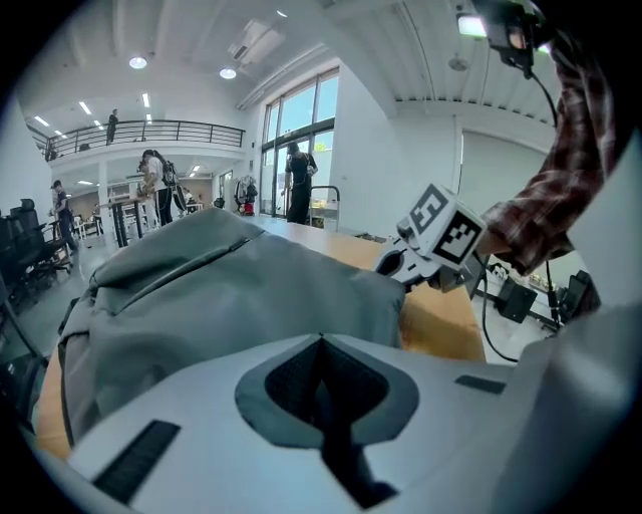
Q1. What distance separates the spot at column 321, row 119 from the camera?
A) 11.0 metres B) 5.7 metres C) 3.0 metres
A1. C) 3.0 metres

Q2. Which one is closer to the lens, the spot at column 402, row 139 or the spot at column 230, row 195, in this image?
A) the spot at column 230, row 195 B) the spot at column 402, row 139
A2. B) the spot at column 402, row 139

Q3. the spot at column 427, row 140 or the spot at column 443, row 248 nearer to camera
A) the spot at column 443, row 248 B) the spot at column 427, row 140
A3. A) the spot at column 443, row 248

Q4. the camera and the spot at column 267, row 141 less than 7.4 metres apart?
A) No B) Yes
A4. B) Yes

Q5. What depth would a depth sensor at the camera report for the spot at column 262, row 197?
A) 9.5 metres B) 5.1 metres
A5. B) 5.1 metres

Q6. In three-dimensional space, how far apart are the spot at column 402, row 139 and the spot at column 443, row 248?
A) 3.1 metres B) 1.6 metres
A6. A) 3.1 metres

